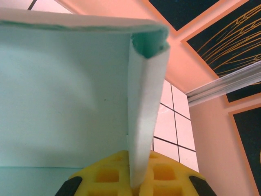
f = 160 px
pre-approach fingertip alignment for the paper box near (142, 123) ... right by 0.2 centimeters / up by 4.1 centimeters
